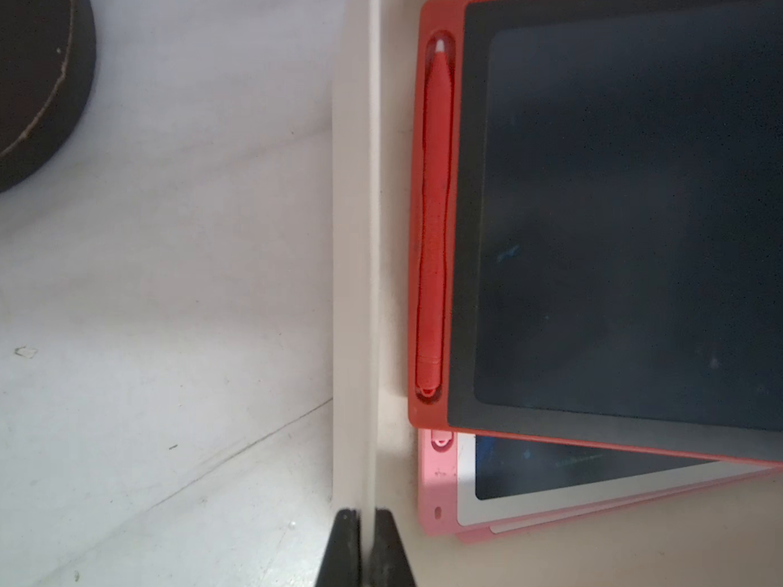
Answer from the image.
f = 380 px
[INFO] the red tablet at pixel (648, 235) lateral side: Right.
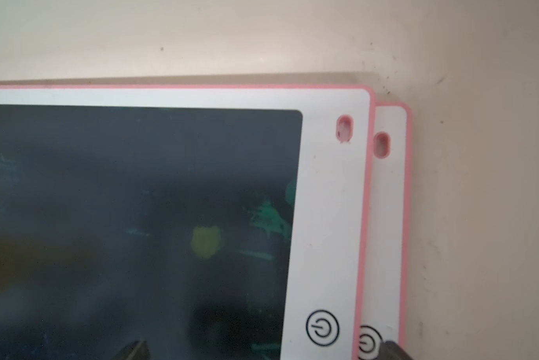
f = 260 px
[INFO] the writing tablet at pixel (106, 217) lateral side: Left.
